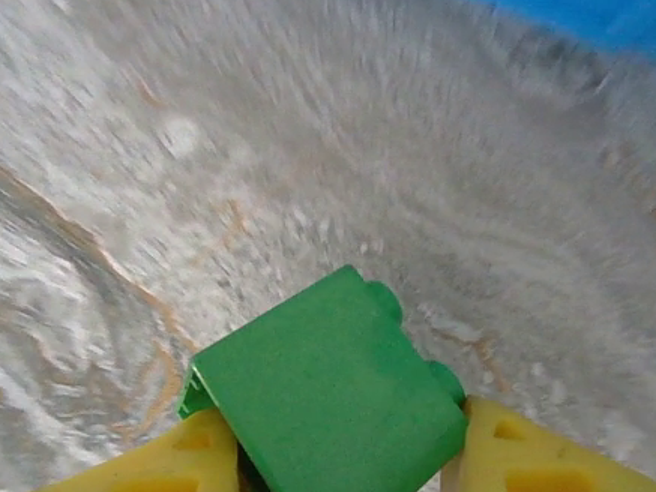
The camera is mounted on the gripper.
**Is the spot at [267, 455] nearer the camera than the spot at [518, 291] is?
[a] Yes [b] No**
a

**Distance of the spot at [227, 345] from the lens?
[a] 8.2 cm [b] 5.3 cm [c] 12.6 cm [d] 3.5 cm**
a

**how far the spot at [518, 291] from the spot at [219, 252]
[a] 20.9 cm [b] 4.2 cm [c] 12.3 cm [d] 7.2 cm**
d

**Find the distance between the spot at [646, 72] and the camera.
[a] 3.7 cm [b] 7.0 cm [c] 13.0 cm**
c

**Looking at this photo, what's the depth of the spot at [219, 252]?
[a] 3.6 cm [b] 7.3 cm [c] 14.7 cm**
c

